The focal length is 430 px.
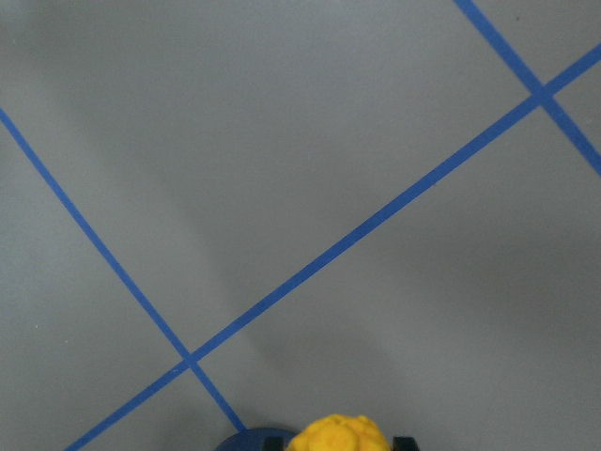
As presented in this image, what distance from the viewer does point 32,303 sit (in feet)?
1.55

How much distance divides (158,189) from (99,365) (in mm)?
206

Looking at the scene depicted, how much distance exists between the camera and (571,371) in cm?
34.7

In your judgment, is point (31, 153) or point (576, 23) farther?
point (31, 153)

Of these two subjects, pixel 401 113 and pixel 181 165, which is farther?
pixel 181 165

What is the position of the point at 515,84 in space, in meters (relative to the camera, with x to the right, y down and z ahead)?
(0.163, -0.106, 0.328)

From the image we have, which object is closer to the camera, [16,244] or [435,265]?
[435,265]

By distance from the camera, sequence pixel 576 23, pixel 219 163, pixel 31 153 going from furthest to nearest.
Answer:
pixel 31 153
pixel 219 163
pixel 576 23

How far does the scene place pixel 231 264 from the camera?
0.41 metres

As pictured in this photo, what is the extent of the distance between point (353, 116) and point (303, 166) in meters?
0.06

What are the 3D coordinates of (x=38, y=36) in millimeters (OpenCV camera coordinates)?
(-257, -185, 424)

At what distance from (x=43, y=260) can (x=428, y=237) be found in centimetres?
39.4

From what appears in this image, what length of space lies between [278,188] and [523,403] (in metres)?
0.28

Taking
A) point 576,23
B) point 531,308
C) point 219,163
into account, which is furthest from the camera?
point 219,163

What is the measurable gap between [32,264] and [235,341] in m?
0.24

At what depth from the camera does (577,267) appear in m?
0.34

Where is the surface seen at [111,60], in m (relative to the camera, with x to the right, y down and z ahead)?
(-0.179, -0.154, 0.408)

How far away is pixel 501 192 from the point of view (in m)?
0.34

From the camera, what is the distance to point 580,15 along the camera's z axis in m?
0.31

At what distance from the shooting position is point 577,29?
313 millimetres

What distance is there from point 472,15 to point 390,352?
28.2 cm

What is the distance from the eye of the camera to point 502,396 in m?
0.36

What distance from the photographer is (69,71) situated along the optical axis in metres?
0.42
